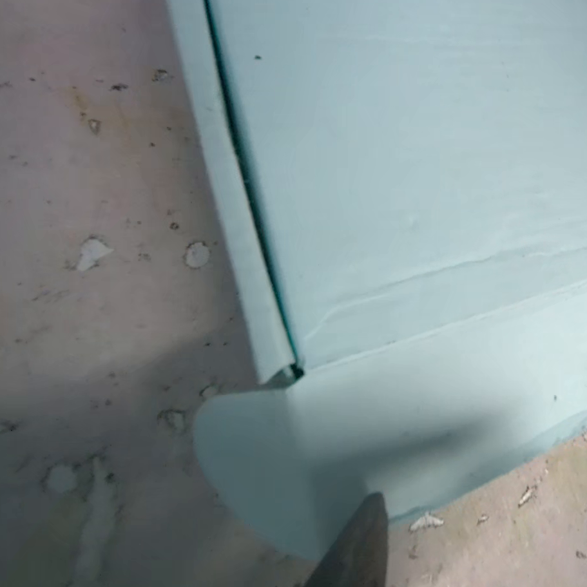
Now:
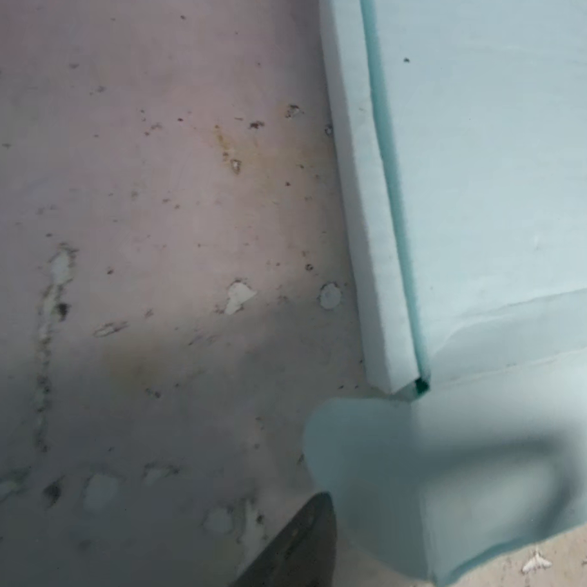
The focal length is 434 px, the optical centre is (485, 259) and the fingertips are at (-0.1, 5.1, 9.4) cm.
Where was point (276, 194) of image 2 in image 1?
[139, 155]
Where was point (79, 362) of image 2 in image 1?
out of view
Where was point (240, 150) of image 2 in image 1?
[99, 111]
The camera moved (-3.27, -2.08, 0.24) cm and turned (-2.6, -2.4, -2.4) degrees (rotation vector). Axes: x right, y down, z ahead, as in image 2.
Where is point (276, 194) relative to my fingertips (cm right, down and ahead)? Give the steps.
Same point in image 1: (139, 155)
Lens distortion: small
With the camera's turn undone = (139, 155) rotated by (2.6, 2.4, 2.4) degrees = (169, 124)
Shift in x = 169 - 276 = -107 px
Pixels from centre = 169 - 485 = -316 px
Depth = (focal length * move right - pixels from centre * move ahead) / shift = (434 * (-3.27) - (-316) * 0.24) / (-107) = (-1419.18 - (-75.84)) / (-107) = -1343.34 / (-107) = 12.6 cm
Right of the camera = (x - centre x) * depth / focal length = (276 - 485) * 12.6 / 434 = -6.1 cm
Down from the camera = (y - centre y) * depth / focal length = (194 - 259) * 12.6 / 434 = -1.9 cm
Offset = (right, down, depth) - fingertips = (-6.1, -1.9, 12.6) - (-0.1, 5.1, 9.4) = (-6.0, -7.0, 3.2) cm
Would closing now pinch that exact spot? no
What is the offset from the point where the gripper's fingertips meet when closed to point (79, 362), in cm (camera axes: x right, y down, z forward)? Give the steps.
Same point in image 1: out of view, so can't triangulate
Estimated depth ≈ 10.2 cm
Right of the camera ≈ -9.6 cm
Down from the camera ≈ 2.2 cm
Offset = (right, down, depth) - fingertips = (-9.6, 2.2, 10.2) - (-0.1, 5.1, 9.4) = (-9.5, -2.9, 0.8) cm
Would closing now pinch that exact spot? no
